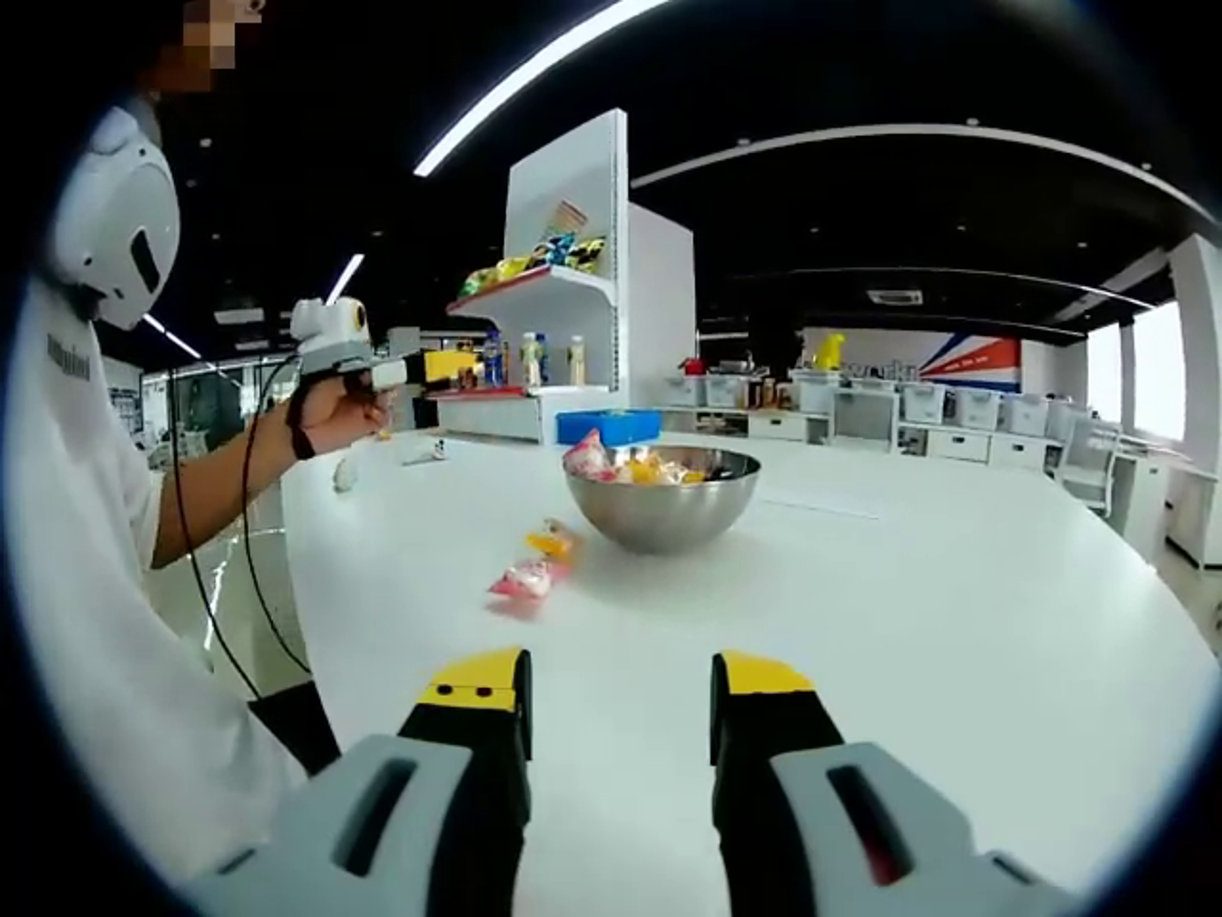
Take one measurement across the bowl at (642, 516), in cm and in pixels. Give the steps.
True span ≈ 15.7 cm
Edge pixels: (575, 499), (749, 499)
Span in the image = 749 - 575 = 174 px
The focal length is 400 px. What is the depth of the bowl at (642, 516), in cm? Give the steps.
Depth = focal length × true span / span in the image = 400 × 15.7 / 174 = 36.1 cm
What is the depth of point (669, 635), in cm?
26.1
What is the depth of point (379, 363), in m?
0.306
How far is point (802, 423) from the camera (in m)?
2.335
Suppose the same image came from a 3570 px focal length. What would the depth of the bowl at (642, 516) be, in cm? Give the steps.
Depth = focal length × true span / span in the image = 3570 × 15.7 / 174 = 322.1 cm
